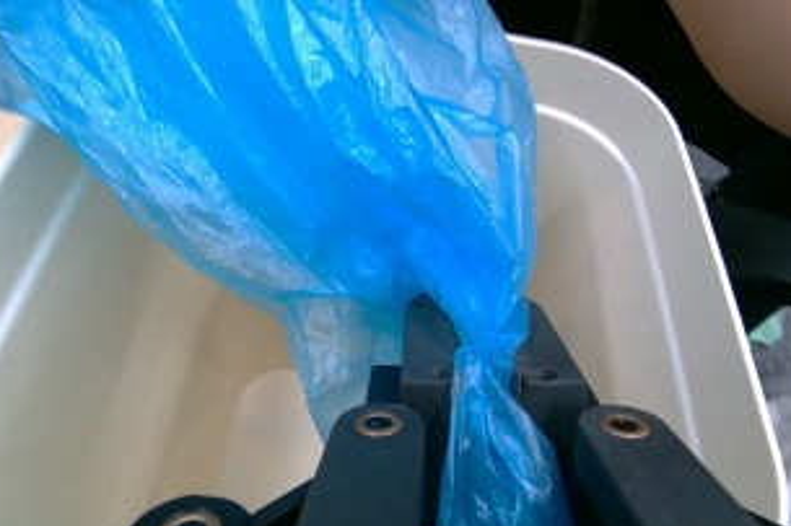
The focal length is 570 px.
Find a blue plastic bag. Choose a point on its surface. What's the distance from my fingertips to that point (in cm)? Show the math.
Where the fingertips would meet: pixel (470, 348), depth ≈ 11.4 cm
Blue plastic bag: pixel (302, 133), depth ≈ 10.1 cm
Forward = object depth - fingertip depth = 10.1 - 11.4 = -1.3 cm
Right of the fingertips ≈ -3.1 cm
Down from the fingertips ≈ -3.9 cm
Distance = sqrt(forward^2 + right^2 + down^2) = sqrt((-1.3)^2 + (-3.1)^2 + (-3.9)^2) = 5.1 cm
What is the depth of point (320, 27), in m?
0.10
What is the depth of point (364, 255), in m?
0.11
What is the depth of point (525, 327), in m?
0.10
